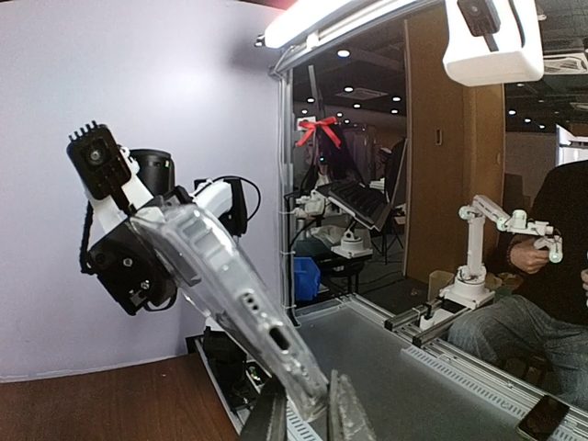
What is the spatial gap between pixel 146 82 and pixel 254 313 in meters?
0.747

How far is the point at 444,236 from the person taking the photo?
2.751 meters

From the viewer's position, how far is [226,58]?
69.3 centimetres

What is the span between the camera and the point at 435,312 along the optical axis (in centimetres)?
92.1

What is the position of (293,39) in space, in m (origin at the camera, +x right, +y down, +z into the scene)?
(-0.019, -0.404, 0.571)

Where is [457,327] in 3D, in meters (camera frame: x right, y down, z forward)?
(0.426, 0.269, 0.751)

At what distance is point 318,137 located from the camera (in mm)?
641

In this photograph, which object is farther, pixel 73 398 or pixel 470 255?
pixel 470 255

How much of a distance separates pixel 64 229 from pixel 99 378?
0.370 metres

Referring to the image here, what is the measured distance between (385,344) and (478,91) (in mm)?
2529

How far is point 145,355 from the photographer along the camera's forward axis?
2.356ft

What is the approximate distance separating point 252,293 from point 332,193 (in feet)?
2.303

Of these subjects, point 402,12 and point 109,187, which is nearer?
point 109,187

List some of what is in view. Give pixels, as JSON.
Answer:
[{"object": "clear case", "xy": [216, 290]}]

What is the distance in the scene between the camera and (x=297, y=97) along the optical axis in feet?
2.606

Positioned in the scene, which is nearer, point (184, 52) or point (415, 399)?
point (415, 399)

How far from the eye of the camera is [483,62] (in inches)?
9.84

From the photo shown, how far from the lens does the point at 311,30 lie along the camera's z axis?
1.727 ft
